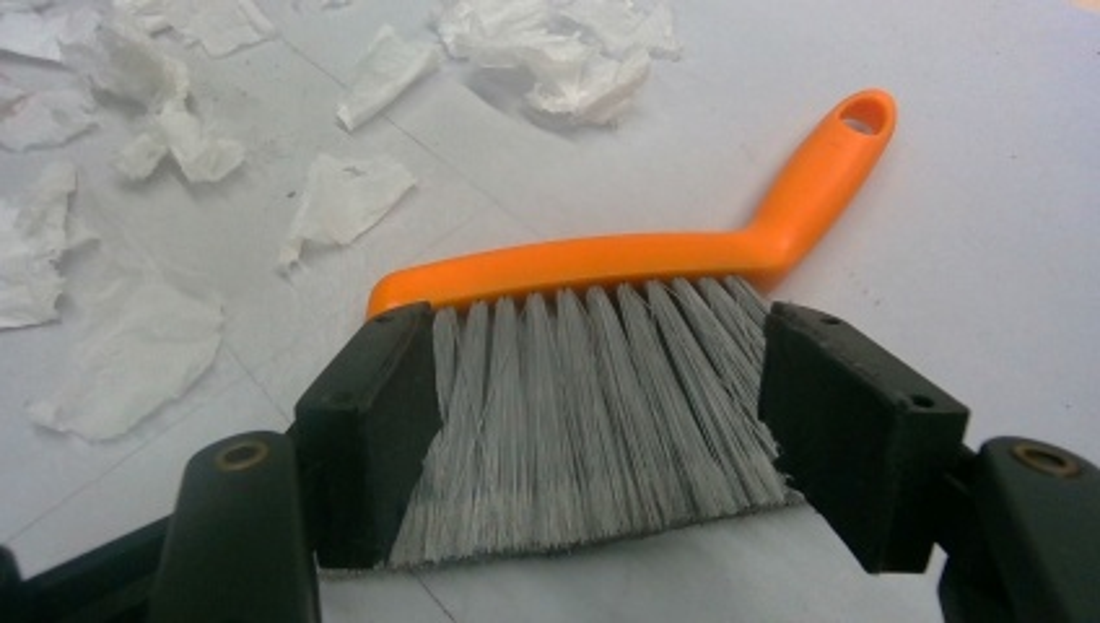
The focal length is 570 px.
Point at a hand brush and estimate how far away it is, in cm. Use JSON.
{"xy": [525, 419], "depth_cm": 13.3}
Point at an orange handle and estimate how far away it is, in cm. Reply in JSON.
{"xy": [758, 253], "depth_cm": 16.1}
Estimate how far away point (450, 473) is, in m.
0.126
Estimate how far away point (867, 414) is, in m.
0.071
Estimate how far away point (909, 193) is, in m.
0.201
